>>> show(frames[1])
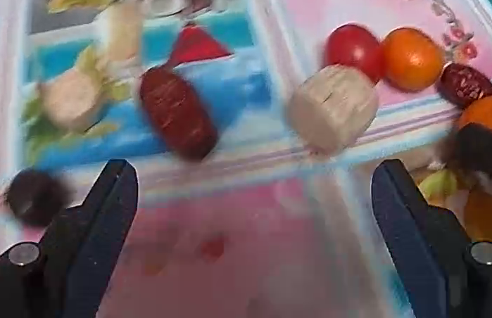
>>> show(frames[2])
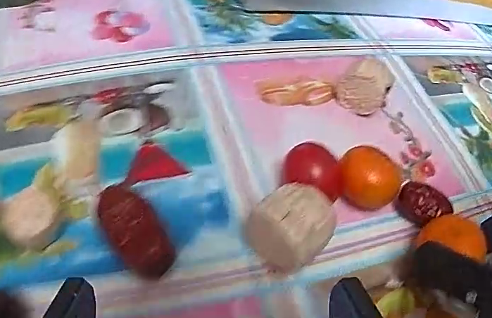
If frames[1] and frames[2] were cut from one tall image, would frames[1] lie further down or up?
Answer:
down
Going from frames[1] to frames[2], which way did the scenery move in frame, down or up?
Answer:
down
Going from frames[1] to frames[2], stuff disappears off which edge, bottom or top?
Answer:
bottom
